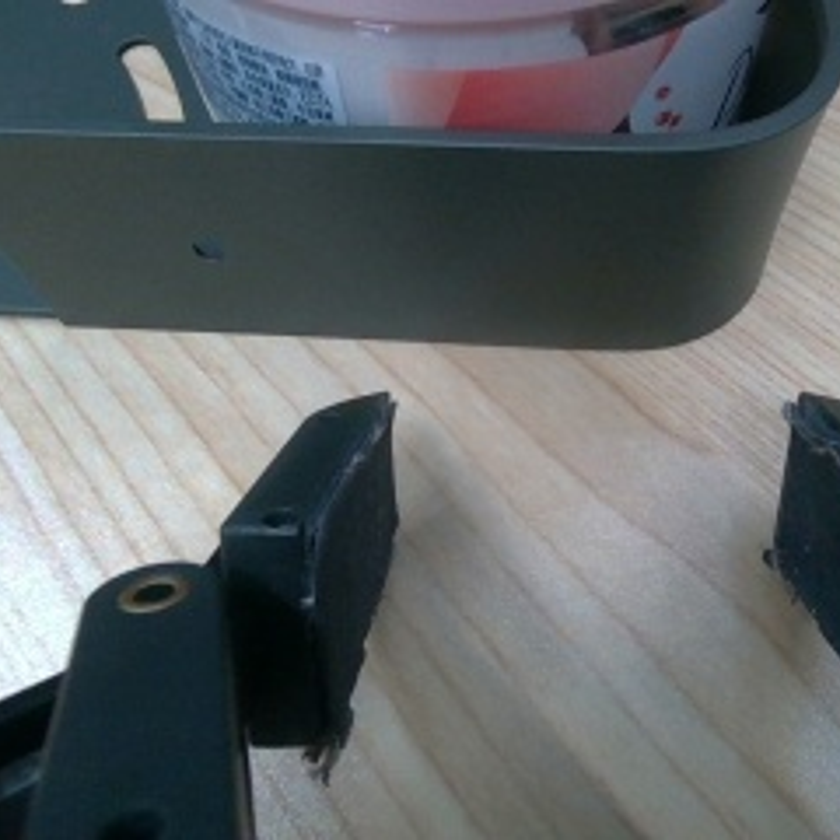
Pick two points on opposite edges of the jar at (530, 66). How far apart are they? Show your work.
Real size ≈ 7.6 cm
Edges: (190, 66), (750, 66)
Apparent size = 750 - 190 = 560 px
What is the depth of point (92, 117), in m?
0.153
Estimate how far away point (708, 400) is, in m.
0.120
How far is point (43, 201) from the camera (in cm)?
10.2
